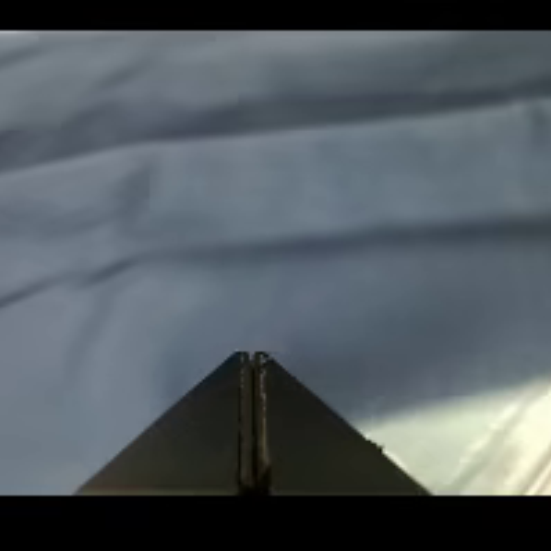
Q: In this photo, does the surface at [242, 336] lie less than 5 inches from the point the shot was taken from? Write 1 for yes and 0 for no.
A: 0
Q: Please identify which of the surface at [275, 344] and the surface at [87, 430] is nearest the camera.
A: The surface at [87, 430].
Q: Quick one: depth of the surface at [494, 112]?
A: 16.1 inches.
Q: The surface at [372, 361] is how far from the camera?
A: 14.0 inches.
